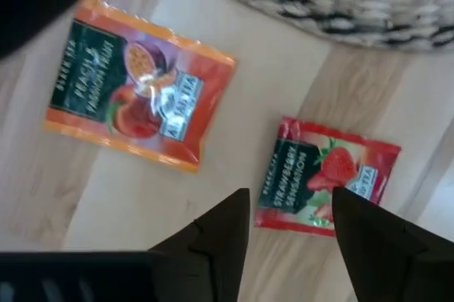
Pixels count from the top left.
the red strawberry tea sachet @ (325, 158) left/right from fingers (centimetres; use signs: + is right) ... 2.3
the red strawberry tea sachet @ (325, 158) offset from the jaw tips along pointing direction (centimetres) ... 5.0
